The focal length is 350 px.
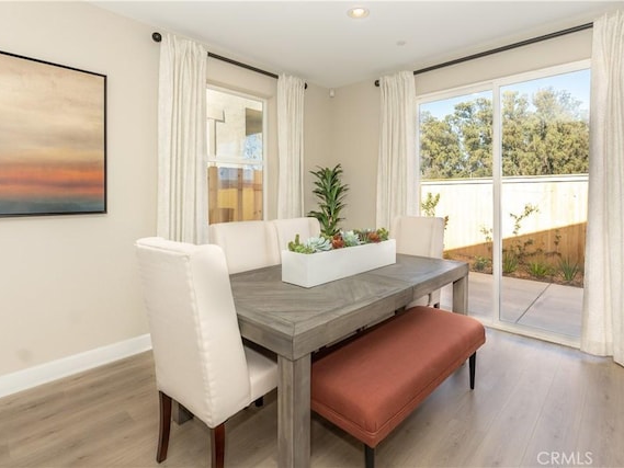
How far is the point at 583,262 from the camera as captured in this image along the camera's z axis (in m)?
2.81

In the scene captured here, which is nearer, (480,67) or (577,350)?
(577,350)

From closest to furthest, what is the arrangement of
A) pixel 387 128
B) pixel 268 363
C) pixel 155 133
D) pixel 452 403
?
pixel 268 363
pixel 452 403
pixel 155 133
pixel 387 128

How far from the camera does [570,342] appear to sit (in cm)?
280

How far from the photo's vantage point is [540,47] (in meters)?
2.87

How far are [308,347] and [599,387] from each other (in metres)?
2.12

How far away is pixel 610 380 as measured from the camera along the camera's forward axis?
2.26 meters

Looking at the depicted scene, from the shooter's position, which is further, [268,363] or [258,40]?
[258,40]

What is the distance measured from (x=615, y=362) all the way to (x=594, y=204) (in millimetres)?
1173

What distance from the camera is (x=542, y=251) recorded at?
314 cm

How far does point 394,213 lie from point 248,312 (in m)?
2.63

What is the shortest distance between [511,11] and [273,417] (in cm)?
326

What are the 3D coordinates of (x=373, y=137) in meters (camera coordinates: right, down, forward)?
(0.72, -1.13, 4.08)

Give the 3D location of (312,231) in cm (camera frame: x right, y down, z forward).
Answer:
(0, -2, 298)

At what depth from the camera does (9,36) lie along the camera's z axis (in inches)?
88.6

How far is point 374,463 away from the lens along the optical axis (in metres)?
1.50

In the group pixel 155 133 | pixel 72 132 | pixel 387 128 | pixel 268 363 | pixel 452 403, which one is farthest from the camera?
pixel 387 128

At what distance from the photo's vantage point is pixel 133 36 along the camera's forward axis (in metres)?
2.78

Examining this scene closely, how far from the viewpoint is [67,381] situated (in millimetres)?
2463

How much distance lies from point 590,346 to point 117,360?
12.0 feet

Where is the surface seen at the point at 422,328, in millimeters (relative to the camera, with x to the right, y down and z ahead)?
(642, 545, 2007)

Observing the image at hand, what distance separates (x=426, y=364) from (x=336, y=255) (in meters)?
0.72

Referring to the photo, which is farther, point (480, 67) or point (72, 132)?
point (480, 67)
